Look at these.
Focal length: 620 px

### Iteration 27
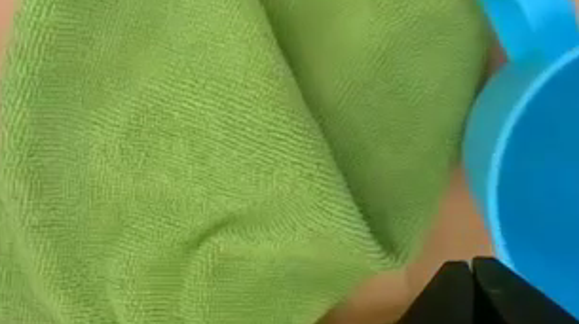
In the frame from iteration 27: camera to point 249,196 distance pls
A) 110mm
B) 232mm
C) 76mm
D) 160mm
B)
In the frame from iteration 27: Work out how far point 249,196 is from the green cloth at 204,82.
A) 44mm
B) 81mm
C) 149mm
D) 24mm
A)

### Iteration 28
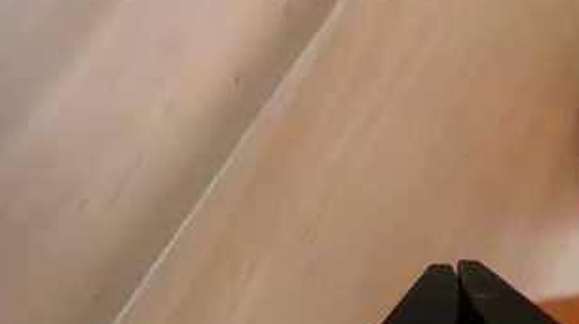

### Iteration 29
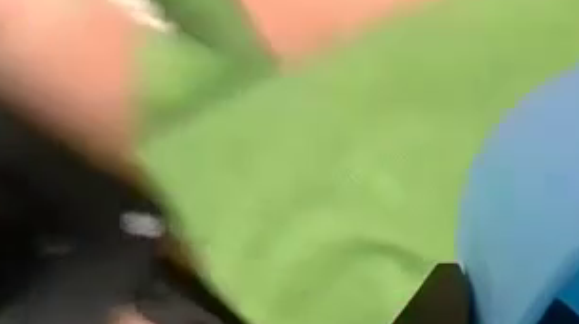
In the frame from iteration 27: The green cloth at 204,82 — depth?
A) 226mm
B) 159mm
A)

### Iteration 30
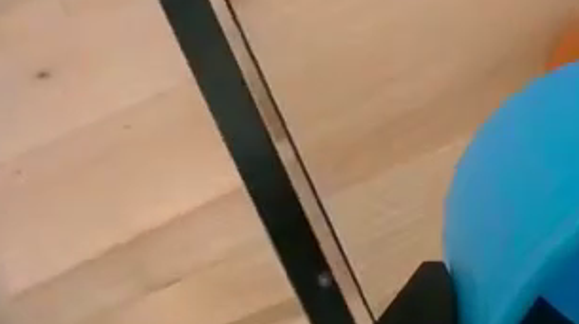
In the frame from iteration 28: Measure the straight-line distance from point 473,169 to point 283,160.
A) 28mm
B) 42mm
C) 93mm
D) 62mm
D)
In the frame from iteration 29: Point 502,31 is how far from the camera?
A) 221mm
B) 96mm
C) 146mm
A)
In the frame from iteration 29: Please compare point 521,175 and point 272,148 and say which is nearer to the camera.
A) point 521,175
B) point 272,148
A)
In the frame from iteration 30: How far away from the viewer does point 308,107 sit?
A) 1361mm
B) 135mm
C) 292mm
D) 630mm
C)
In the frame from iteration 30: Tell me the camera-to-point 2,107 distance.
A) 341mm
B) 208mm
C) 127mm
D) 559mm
A)
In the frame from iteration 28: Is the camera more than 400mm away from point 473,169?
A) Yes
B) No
B)
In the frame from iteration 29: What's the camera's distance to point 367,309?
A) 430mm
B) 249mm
B)
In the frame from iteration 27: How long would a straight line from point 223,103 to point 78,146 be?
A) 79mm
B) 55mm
B)
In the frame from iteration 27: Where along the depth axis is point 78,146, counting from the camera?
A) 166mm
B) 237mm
B)
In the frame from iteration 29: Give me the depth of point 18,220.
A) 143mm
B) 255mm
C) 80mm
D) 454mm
B)
